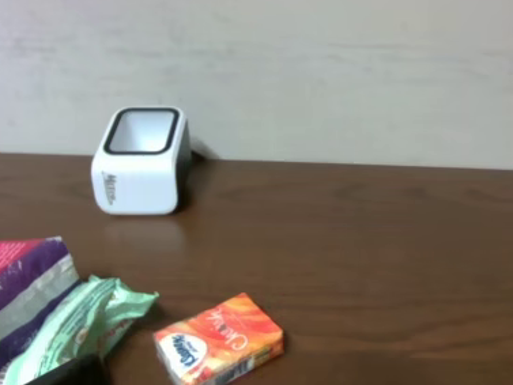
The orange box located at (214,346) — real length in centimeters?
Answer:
Approximately 7.3 centimetres.
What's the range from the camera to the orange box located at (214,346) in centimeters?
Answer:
Looks like 28.5 centimetres.
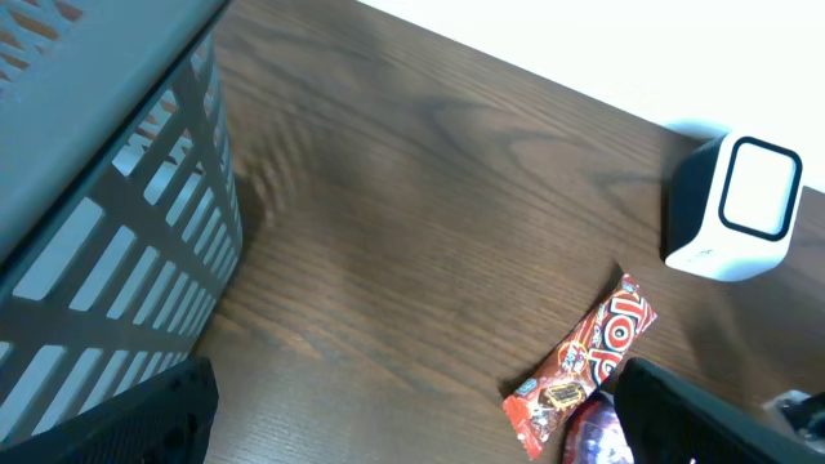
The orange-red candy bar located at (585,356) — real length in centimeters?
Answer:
Approximately 16.1 centimetres.
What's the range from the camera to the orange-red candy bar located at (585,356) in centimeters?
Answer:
Looks like 34.8 centimetres.
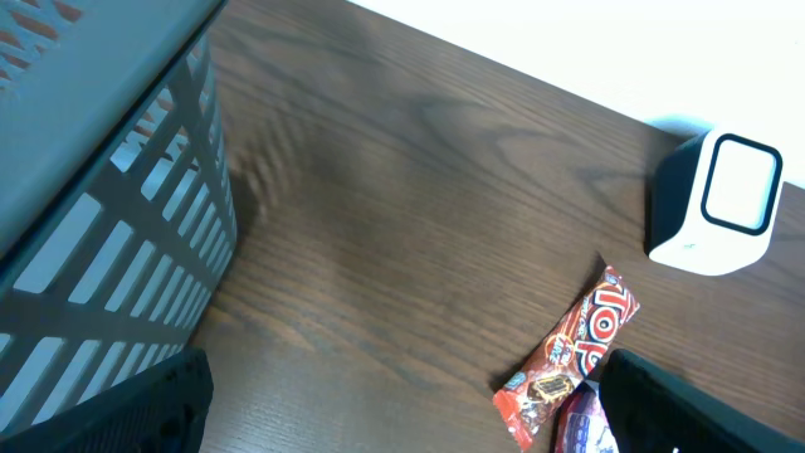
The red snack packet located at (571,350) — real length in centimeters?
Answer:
Approximately 16.1 centimetres.
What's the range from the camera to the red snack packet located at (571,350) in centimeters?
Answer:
Looks like 34.7 centimetres.
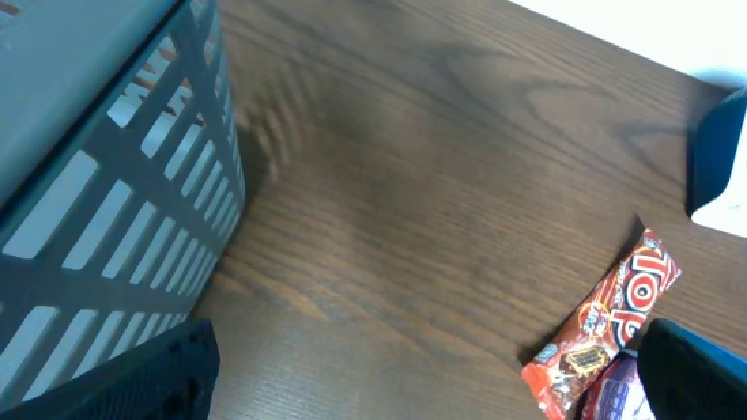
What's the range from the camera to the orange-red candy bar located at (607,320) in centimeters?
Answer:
Looks like 34.7 centimetres.
